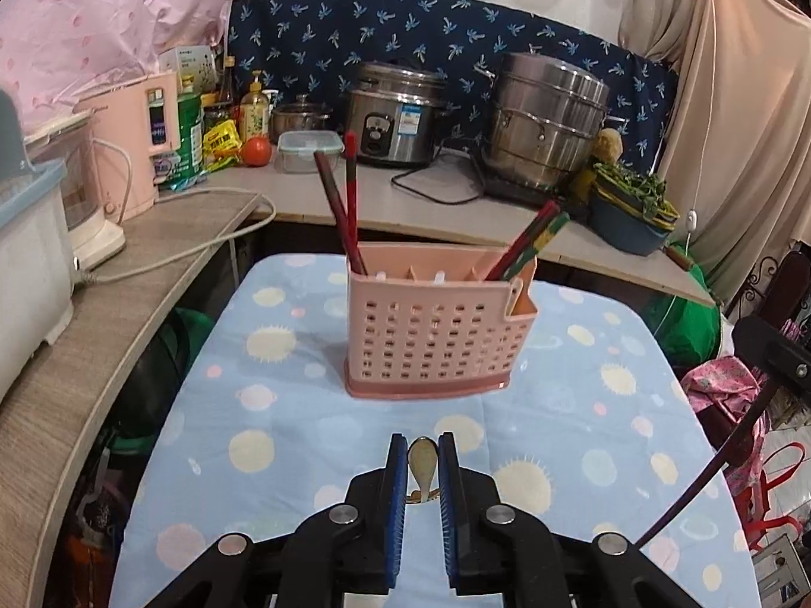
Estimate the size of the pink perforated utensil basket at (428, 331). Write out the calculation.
Actual span ≈ 15.7 cm
Opposite edges: (439, 397), (443, 244)
Span in the image = √((443 − 439)² + (397 − 244)²) = 153 px
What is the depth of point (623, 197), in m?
0.661
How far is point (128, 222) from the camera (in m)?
0.438
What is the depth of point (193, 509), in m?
0.248
